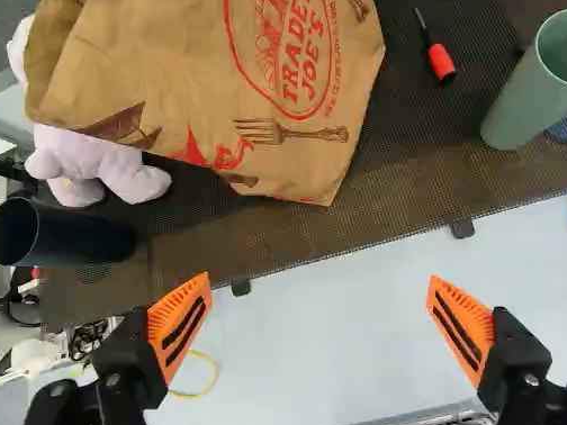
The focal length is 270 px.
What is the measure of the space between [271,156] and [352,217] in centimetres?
19.5

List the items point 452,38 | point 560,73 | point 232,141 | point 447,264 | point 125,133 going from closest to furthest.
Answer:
point 125,133 → point 232,141 → point 560,73 → point 452,38 → point 447,264

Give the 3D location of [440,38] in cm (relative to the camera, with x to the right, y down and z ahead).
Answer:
(27.3, -30.3, 44.4)

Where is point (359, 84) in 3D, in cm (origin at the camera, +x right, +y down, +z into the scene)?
(12.3, -20.6, 42.8)

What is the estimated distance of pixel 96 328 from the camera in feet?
2.724

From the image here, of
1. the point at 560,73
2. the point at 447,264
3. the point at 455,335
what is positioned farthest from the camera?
the point at 447,264

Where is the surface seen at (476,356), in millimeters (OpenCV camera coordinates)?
(89, 67, 110)

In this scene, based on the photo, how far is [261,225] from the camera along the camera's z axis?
468 mm

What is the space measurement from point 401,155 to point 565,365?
3.295 ft

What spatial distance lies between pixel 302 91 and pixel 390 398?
3.363ft

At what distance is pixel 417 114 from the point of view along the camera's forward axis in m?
0.427

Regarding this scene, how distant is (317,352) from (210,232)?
73.6 centimetres

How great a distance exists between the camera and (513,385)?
89mm

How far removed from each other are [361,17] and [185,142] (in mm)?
350

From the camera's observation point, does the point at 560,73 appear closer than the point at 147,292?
Yes

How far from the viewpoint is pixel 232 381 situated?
104.9cm

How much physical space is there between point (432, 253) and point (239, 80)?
0.940m

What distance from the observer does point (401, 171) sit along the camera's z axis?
413mm

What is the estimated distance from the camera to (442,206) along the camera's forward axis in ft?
1.250

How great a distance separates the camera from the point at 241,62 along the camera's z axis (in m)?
0.275

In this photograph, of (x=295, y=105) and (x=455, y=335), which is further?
(x=295, y=105)

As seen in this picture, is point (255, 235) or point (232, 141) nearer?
point (232, 141)

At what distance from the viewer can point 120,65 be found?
193 millimetres
